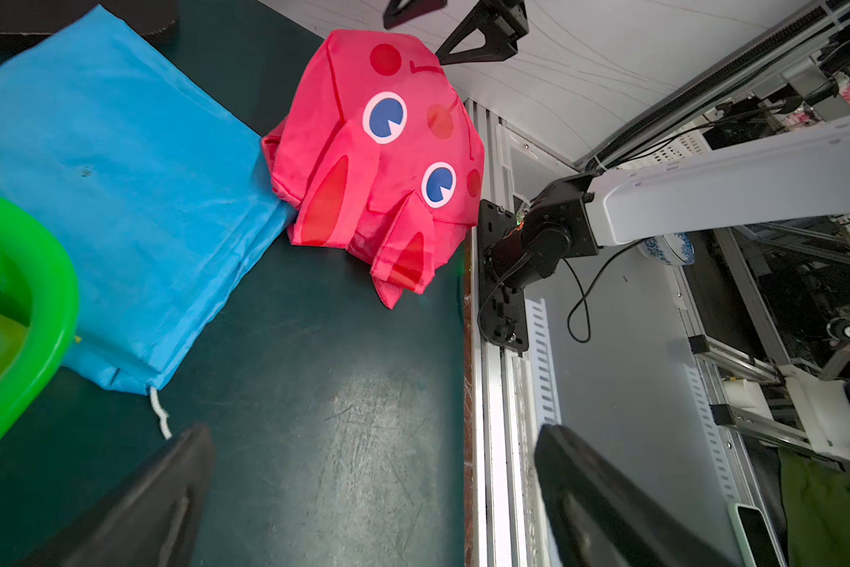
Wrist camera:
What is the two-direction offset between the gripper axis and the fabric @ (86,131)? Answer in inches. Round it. 9 inches to the left; 2 inches up
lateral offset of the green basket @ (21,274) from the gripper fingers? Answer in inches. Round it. 7 inches to the left
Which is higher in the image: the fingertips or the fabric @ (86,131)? the fabric @ (86,131)
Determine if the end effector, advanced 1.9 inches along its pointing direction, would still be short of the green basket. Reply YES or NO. YES
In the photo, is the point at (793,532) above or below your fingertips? below
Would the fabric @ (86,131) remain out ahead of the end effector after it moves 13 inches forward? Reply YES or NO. NO
